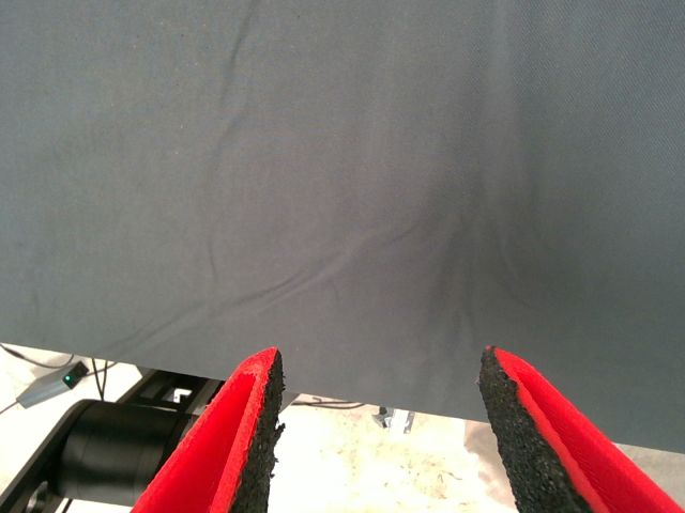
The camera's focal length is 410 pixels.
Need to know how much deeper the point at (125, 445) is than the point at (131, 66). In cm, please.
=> 32.2 centimeters
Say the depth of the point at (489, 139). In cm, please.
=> 22.6 centimeters
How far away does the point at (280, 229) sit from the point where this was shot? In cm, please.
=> 25.1 centimeters
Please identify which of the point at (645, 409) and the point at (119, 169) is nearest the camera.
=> the point at (119, 169)
